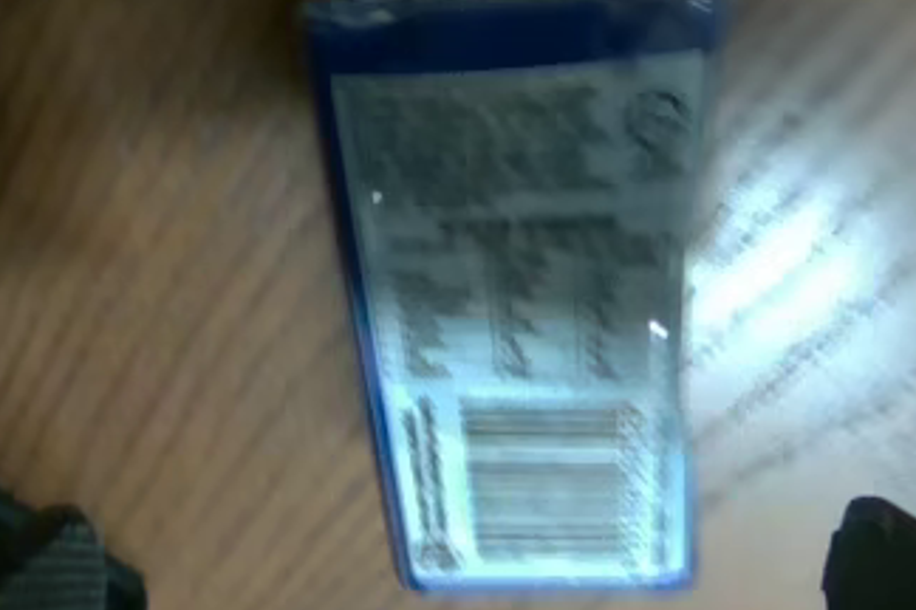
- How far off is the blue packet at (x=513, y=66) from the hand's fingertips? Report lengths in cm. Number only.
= 5.2
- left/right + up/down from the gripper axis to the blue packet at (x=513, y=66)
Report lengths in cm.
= right: 0.5, up: 5.1
